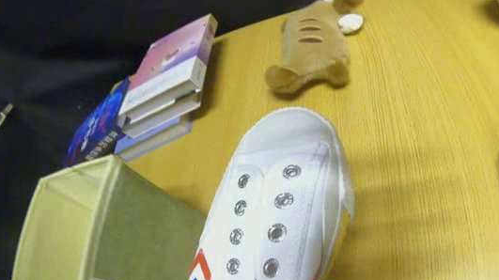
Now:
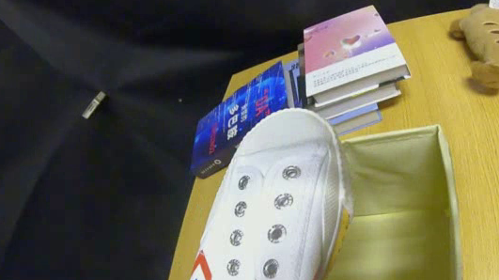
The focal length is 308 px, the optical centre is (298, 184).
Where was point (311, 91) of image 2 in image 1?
[123, 109]
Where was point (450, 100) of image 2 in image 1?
[250, 108]
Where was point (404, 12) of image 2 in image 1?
[255, 15]
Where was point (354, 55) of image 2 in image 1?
[164, 71]
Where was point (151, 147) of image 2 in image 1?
[54, 152]
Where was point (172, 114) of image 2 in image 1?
[70, 120]
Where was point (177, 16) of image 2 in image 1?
[64, 34]
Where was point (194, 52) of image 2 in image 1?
[82, 64]
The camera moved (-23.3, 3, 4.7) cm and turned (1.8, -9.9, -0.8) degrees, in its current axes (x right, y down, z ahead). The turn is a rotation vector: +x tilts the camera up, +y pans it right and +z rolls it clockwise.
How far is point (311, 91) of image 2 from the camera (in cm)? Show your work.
Match in image 1: (123, 109)
Lens distortion: too large to triangulate
Depth ≈ 44.0 cm
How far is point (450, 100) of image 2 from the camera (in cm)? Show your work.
Match in image 1: (250, 108)
Lens distortion: too large to triangulate
Depth ≈ 43.1 cm
